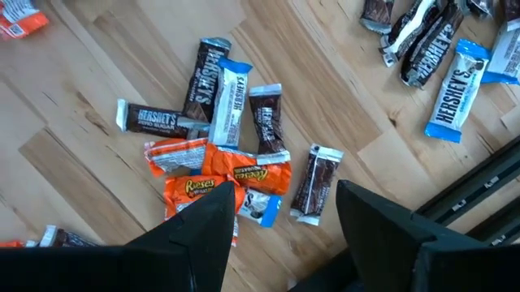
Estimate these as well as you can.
Relative to the camera, the orange wrapper at x=266, y=178 sits at a depth of 25.4 centimetres.
